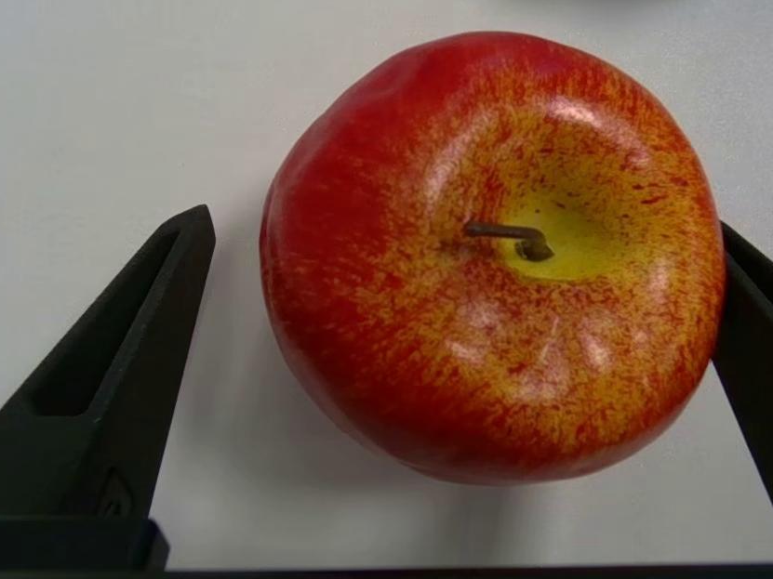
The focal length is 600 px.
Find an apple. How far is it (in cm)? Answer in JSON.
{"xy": [494, 247], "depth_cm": 8.4}
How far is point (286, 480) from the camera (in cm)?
13.8
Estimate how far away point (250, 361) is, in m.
0.141
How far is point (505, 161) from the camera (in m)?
0.085
